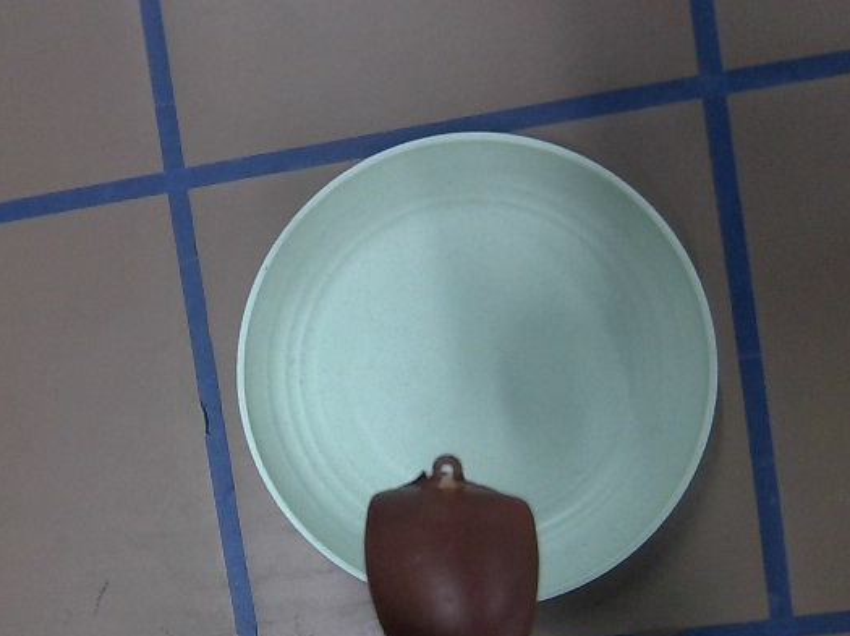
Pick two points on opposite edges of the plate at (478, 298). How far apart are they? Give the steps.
Actual span ~ 20.0 cm
Edges: (240, 335), (716, 387)
Span in the image = sqrt((716 - 240)**2 + (387 - 335)**2) = 479 px
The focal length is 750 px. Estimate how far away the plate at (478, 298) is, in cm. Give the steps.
Distance = focal length * actual span / span in the image = 750 * 20.0 / 479 = 31.3 cm
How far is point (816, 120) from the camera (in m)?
0.318
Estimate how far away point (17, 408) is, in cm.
36.2
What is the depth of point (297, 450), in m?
0.339
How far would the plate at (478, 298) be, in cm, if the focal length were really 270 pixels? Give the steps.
Distance = focal length * actual span / span in the image = 270 * 20.0 / 479 = 11.3 cm
